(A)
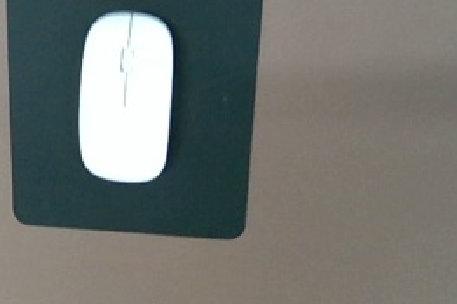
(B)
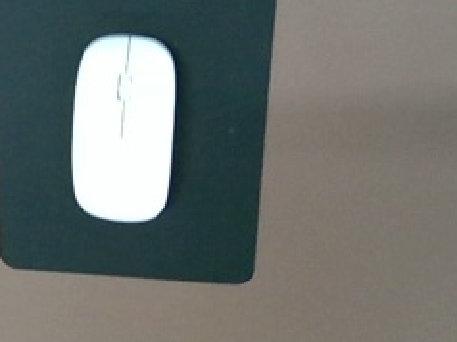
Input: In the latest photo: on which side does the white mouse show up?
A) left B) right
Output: A
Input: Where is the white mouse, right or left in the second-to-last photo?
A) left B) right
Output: A
